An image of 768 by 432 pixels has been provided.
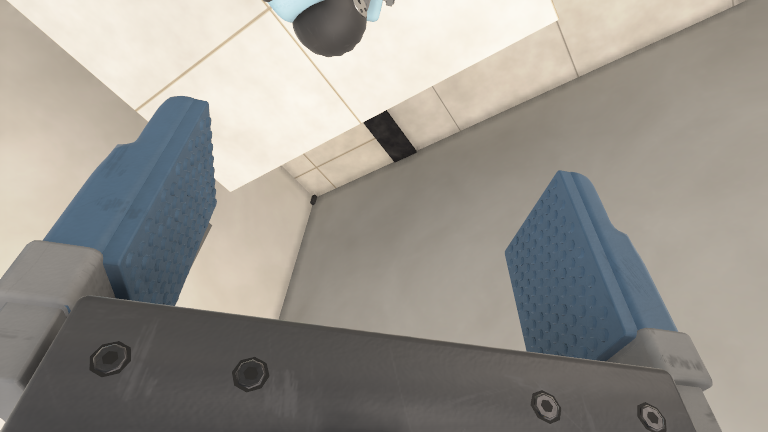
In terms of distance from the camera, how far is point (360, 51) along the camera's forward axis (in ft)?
2.90

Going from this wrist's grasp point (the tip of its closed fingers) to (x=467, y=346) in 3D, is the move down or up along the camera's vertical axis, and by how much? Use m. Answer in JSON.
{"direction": "down", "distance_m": 0.029}

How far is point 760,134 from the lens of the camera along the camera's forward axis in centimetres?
112.8

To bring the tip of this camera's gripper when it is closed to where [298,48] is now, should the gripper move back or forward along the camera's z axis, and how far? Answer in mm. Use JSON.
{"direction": "forward", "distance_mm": 763}

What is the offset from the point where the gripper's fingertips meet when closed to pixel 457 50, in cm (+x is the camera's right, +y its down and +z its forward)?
(14.5, -31.5, 73.3)

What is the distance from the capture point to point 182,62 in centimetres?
94.2

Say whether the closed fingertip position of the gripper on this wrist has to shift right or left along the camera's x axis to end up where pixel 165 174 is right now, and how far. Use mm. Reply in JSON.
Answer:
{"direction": "left", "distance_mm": 43}

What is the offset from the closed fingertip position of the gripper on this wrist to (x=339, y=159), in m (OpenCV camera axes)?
(-0.210, -0.260, 1.969)

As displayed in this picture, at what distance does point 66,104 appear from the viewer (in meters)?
1.37

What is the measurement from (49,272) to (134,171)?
0.03 m

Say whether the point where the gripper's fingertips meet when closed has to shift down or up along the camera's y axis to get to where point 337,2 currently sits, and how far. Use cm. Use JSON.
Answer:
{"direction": "up", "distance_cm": 19.5}

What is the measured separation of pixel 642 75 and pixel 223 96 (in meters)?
1.36

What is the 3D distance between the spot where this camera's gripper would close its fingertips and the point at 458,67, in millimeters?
826

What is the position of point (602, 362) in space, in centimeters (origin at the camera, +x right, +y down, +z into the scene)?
(3.7, 2.5, 7.4)

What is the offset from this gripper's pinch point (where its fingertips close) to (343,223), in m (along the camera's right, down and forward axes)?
(-0.181, 0.042, 1.859)

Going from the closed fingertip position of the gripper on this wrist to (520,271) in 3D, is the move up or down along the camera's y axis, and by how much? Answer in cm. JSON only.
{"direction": "down", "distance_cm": 2.6}

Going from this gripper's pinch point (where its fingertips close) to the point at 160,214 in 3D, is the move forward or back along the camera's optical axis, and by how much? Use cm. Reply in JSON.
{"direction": "back", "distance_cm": 4.3}

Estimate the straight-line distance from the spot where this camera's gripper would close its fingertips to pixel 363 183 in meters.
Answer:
1.99

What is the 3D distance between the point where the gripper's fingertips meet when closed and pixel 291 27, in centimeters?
83.6

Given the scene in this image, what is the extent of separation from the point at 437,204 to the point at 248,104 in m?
0.89
